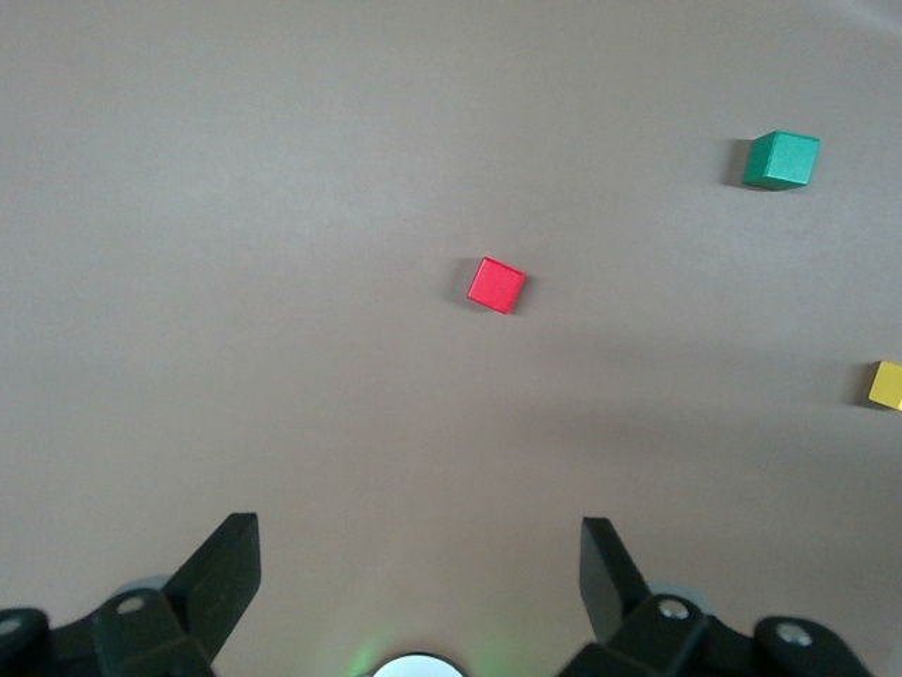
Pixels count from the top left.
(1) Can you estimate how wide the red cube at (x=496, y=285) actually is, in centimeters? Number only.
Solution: 5.2
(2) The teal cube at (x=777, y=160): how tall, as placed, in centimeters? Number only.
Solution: 4.6
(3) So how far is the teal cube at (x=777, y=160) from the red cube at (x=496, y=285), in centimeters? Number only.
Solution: 32.6
